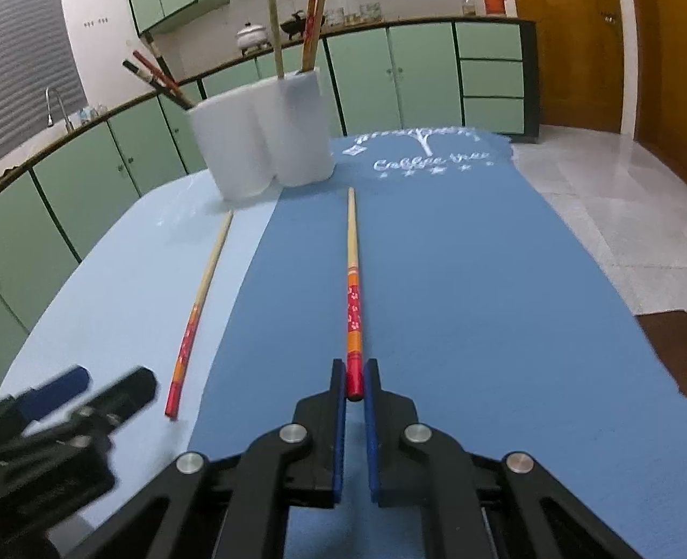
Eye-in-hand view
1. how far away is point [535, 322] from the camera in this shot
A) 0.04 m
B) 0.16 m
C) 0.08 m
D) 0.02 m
B
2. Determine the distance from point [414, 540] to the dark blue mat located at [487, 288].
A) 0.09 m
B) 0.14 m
B
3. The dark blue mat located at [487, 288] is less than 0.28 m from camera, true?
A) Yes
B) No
A
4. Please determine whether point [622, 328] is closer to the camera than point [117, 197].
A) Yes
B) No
A
